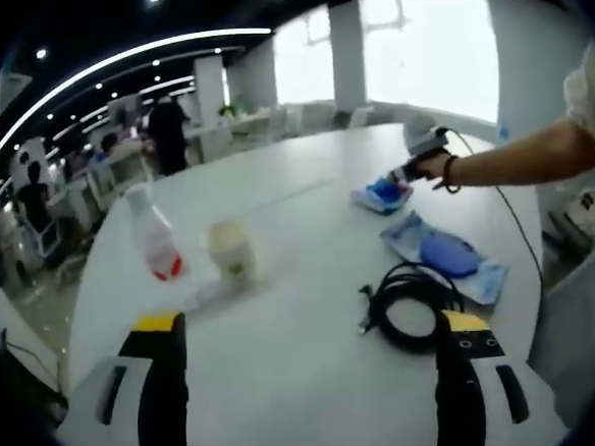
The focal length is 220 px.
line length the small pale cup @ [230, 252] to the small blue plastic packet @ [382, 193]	32 centimeters
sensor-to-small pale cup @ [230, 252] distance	25 centimeters
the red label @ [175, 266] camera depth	22 centimeters
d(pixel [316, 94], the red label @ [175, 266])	377 centimeters
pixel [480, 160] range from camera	23 centimeters
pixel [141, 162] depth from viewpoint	175 centimeters
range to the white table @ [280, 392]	16 centimeters
